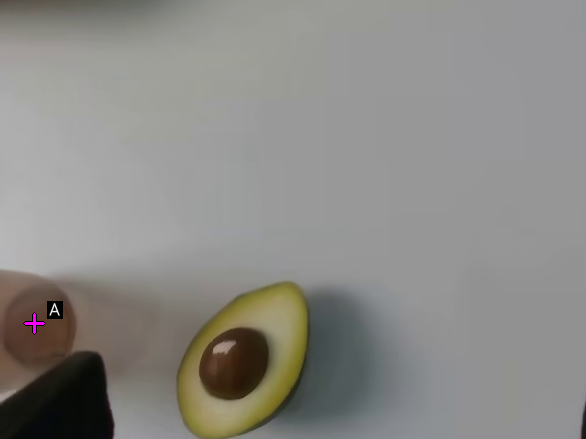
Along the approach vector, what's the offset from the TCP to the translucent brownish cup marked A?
16.1 cm
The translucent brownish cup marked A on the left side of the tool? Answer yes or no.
Yes
